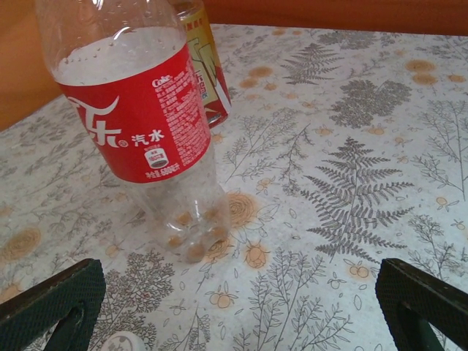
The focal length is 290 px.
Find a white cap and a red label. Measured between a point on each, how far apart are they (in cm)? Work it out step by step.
White cap: pixel (126, 340), depth ≈ 19.5 cm
Red label: pixel (143, 120), depth ≈ 13.9 cm
Gap across the image ≈ 14.4 cm
Depth gap = 19.5 - 13.9 = 5.6 cm
Straight-line distance = sqrt(gap across the image^2 + depth gap^2) = sqrt(14.4^2 + 5.6^2) = 15.5 cm
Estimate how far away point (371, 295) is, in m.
0.204
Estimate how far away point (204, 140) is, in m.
0.174
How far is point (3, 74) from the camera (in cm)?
48.7
